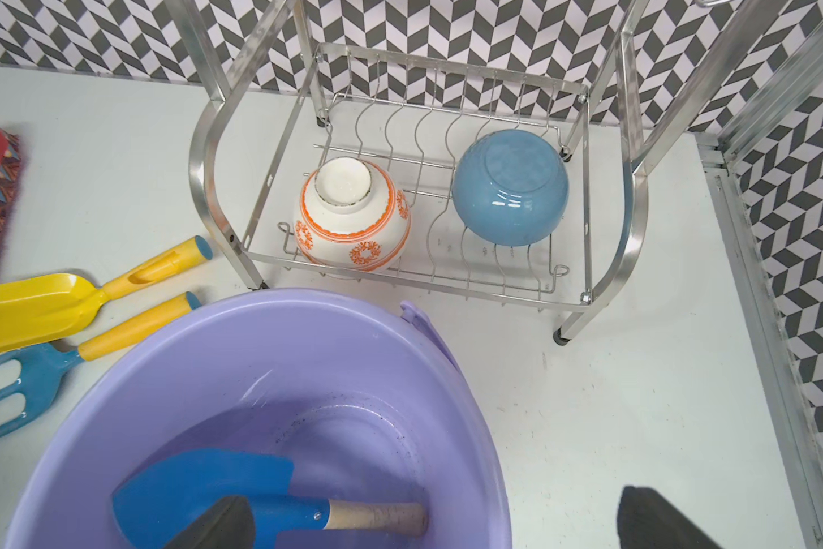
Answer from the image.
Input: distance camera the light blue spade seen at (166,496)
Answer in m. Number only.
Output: 0.204
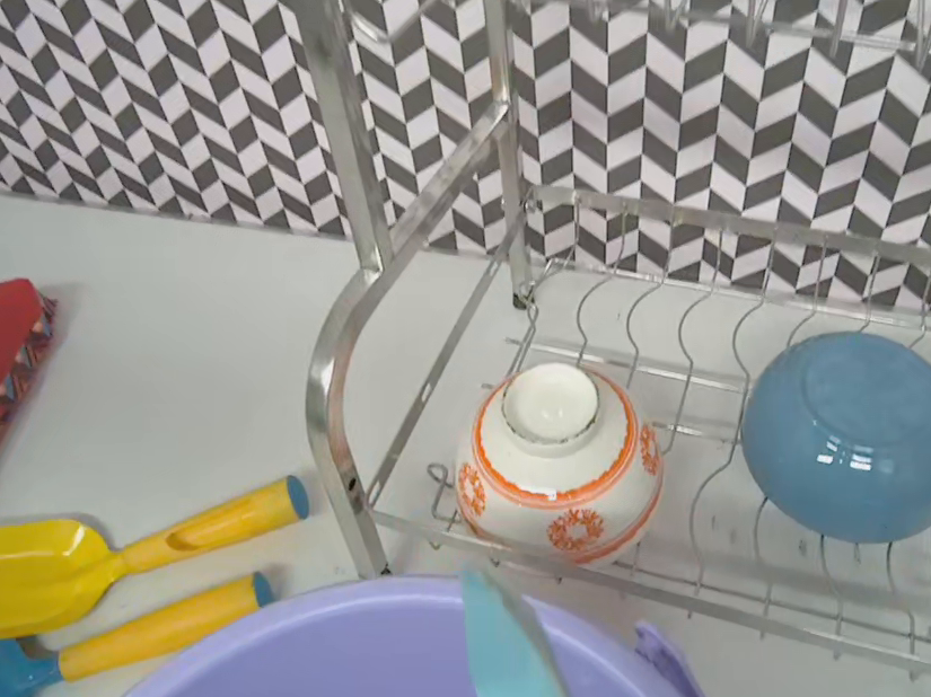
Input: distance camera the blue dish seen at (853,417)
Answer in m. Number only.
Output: 0.368
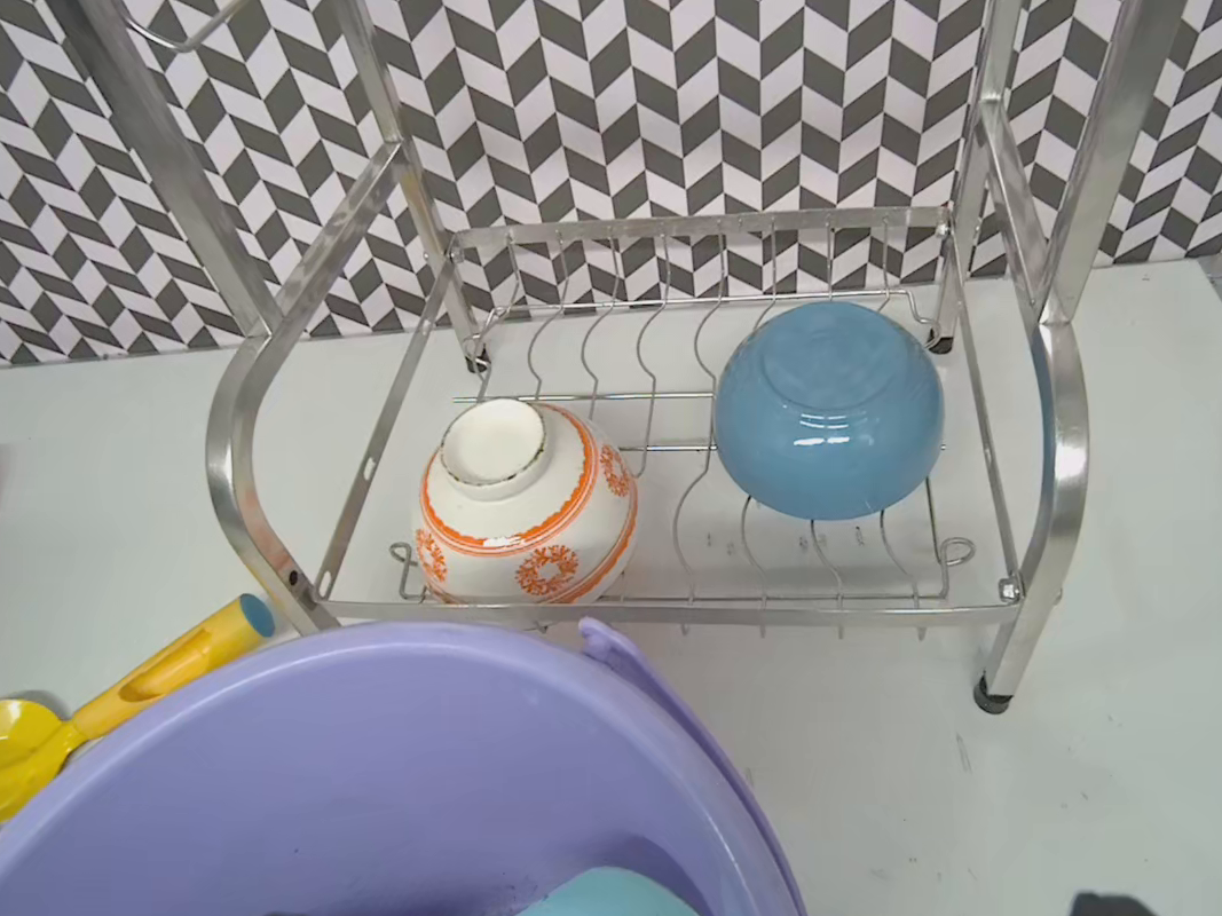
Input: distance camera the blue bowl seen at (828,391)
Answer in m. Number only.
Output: 0.346
